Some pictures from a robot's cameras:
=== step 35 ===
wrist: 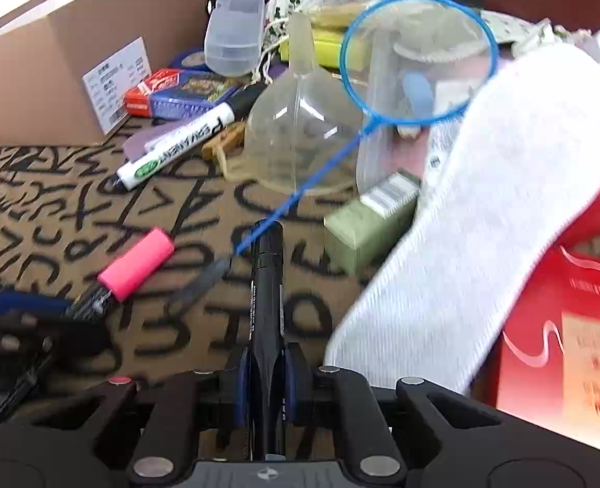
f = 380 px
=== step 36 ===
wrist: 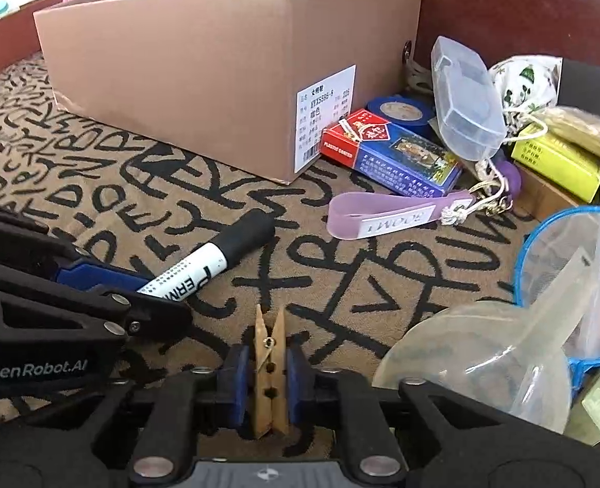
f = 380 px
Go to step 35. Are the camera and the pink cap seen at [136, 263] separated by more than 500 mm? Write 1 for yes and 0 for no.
0
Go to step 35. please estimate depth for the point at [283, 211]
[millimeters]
about 218 mm
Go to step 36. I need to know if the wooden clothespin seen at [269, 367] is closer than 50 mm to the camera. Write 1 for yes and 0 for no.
0
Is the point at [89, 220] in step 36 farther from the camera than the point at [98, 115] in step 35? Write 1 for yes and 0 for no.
0
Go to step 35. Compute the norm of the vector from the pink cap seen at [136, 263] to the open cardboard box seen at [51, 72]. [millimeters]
about 174 mm
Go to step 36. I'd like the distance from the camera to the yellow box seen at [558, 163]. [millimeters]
about 212 mm
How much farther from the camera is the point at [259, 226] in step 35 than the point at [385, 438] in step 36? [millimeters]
147 mm
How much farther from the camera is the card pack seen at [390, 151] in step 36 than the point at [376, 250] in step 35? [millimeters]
58 mm
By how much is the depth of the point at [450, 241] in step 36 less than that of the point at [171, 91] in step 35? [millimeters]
62 mm
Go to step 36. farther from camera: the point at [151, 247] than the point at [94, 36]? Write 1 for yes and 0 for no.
0
